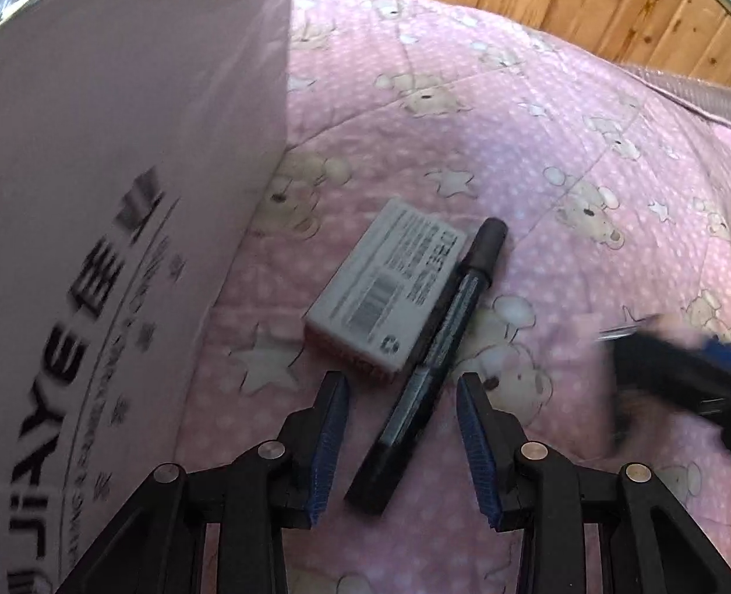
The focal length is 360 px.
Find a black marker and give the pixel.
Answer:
(433, 369)

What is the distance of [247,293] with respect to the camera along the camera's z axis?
140 mm

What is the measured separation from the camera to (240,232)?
0.144 metres

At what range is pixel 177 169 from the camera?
8.0cm

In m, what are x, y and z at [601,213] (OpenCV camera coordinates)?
(0.145, -0.052, 0.184)

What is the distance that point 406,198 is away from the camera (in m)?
0.170

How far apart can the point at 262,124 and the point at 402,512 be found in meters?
0.155

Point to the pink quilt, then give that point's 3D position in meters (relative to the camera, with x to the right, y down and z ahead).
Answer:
(567,148), at (0.142, -0.106, 0.211)

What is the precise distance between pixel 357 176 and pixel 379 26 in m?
0.217

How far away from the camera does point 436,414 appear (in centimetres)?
12.5

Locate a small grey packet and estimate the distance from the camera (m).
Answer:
(389, 285), 0.130 m

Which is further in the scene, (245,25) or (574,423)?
(574,423)

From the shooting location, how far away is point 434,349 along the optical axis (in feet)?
0.412

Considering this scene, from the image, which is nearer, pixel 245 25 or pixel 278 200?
pixel 245 25

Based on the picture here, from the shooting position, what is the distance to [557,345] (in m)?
0.142

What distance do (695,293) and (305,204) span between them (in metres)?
0.251

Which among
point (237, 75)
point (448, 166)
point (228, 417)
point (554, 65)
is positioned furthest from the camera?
point (554, 65)

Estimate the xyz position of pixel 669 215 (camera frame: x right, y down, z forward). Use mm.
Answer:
(231, -63, 197)

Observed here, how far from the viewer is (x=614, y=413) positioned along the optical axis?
0.421 feet

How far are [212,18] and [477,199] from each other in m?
0.149

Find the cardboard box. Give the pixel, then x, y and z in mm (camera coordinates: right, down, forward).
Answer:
(94,207), at (-52, -16, 52)
